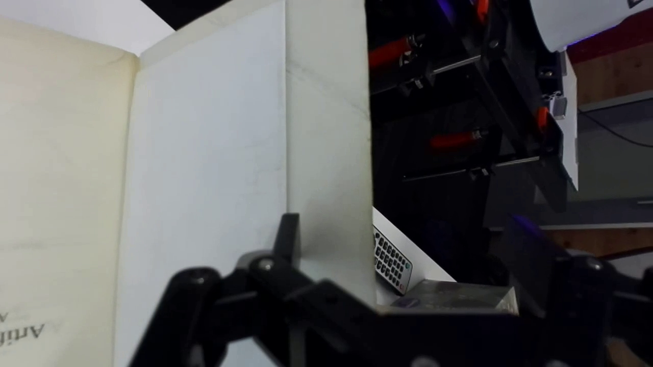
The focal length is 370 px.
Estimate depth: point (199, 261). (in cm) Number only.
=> 19.9
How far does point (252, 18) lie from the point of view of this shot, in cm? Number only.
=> 20.4
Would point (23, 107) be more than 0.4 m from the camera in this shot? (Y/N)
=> N
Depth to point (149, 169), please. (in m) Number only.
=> 0.240
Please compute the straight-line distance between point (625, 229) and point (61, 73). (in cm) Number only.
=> 287.9
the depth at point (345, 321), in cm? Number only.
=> 8.4
